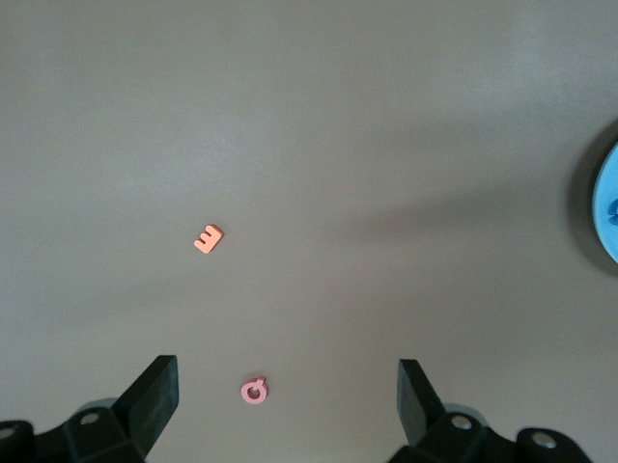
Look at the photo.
the blue plate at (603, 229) offset from fingertips: 32.4 cm right, 4.8 cm up and 24.0 cm forward
